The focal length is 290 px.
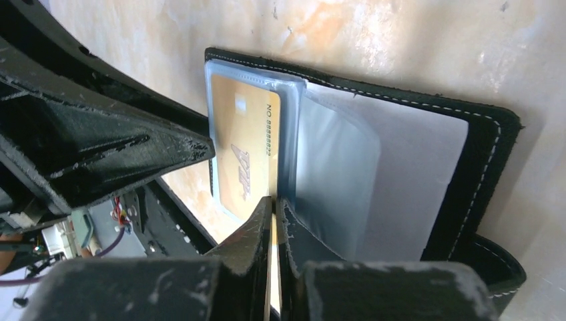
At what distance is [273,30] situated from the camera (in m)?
0.134

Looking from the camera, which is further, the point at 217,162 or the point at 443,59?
the point at 217,162

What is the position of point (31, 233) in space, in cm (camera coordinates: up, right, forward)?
(-28.4, -100.6, 114.0)

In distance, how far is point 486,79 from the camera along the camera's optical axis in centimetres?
8.1

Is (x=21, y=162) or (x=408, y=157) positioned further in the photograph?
(x=21, y=162)

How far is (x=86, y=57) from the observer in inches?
5.97

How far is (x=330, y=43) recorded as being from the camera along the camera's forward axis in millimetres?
115

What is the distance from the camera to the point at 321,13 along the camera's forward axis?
11.4 centimetres

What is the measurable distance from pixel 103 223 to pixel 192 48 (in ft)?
1.832

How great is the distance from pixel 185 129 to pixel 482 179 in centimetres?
13.2

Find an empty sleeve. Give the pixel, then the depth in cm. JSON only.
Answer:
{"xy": [334, 167], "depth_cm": 12.1}

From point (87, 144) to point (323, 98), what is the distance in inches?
4.58

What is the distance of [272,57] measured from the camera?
13.6cm

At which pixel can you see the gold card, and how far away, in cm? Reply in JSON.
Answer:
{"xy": [240, 130], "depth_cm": 15.0}

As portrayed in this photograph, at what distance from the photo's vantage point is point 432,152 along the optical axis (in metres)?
0.091

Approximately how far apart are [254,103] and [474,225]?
9.9 cm

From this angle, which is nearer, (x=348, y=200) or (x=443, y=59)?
(x=443, y=59)

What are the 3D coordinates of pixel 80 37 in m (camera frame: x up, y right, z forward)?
(0.167, -0.270, 0.380)

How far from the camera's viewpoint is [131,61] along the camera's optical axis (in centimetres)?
27.0
